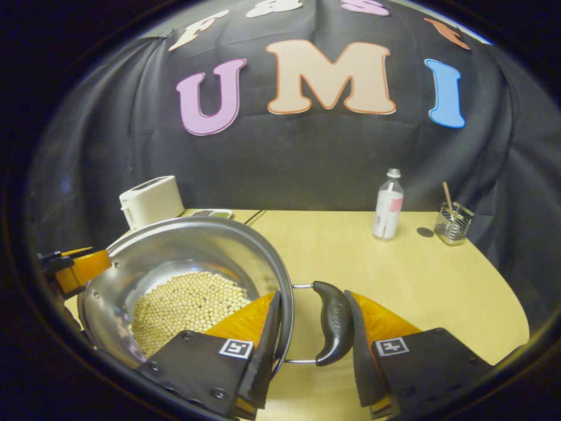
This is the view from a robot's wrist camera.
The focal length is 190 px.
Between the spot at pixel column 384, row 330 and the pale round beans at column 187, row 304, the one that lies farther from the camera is the pale round beans at column 187, row 304.
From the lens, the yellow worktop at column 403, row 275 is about 30.2 centimeters away.
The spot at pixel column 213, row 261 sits 22.8 centimeters from the camera.
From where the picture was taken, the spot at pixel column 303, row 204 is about 61.6 centimeters away.
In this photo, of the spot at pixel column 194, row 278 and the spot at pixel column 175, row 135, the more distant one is the spot at pixel column 175, row 135.
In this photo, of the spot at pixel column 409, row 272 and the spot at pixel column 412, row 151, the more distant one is the spot at pixel column 412, row 151.
